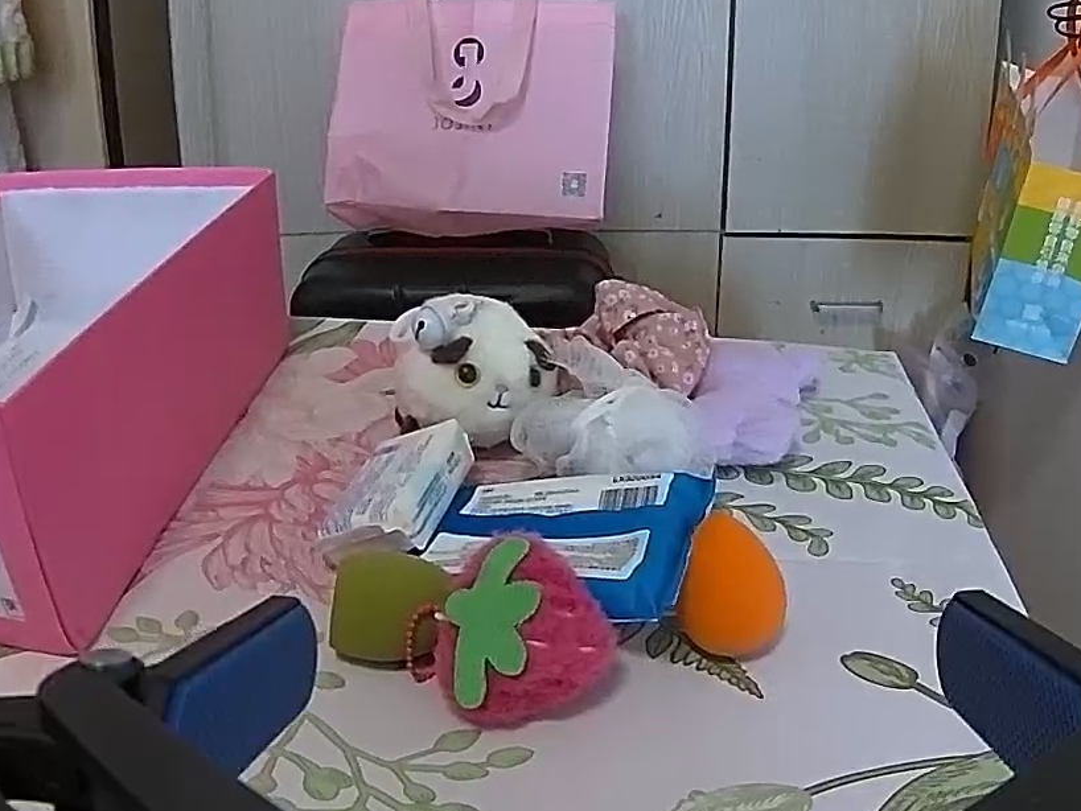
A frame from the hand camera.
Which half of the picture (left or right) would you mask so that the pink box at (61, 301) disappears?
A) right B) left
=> B)
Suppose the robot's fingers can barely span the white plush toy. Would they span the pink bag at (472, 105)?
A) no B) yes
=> A)
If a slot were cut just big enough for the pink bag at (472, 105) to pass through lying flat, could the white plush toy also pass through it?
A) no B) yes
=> B)
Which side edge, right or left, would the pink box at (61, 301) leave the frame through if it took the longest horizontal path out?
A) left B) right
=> B)
